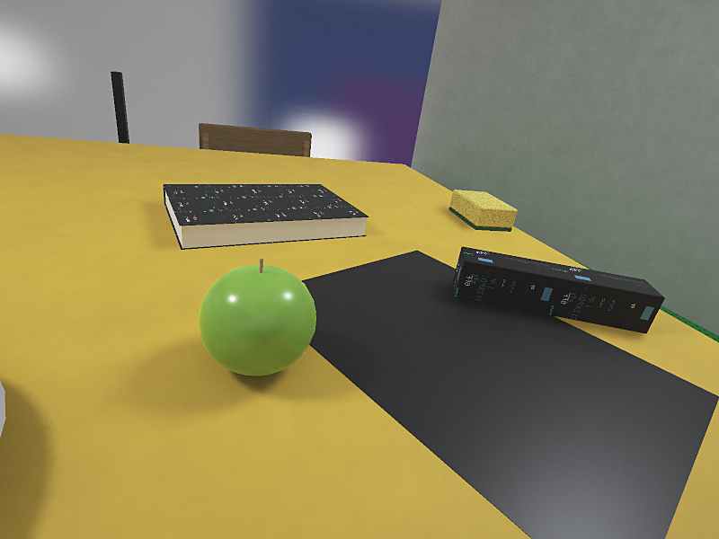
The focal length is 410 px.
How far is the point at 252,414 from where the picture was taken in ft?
0.832

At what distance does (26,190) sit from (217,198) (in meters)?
0.264

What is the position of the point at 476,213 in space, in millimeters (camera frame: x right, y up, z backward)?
(189, 91, -655)

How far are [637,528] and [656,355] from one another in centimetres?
21.8

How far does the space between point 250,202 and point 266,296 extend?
0.317 m

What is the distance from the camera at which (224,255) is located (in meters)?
0.451

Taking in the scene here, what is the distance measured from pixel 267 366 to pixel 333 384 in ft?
0.176

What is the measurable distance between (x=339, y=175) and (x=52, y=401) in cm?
71.4

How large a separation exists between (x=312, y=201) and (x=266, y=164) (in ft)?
1.167

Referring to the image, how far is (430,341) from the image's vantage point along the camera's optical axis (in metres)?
0.352

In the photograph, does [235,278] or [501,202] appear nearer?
[235,278]

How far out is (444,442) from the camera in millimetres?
253

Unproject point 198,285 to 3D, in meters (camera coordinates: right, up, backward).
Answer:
(-0.153, -0.015, -0.386)

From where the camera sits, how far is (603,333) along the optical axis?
0.406 metres

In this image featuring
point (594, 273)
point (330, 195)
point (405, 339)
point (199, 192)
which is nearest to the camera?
point (405, 339)

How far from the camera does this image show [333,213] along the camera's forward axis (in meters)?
0.545

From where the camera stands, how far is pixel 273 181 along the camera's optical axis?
30.25 inches

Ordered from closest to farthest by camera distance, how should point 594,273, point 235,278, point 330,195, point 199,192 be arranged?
point 235,278 → point 594,273 → point 199,192 → point 330,195

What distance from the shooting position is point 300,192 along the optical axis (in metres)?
0.615

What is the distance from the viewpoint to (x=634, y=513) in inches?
8.89

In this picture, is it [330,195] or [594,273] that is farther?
[330,195]

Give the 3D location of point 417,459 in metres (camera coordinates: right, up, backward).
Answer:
(0.034, -0.112, -0.240)

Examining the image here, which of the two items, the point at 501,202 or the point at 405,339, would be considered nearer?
the point at 405,339
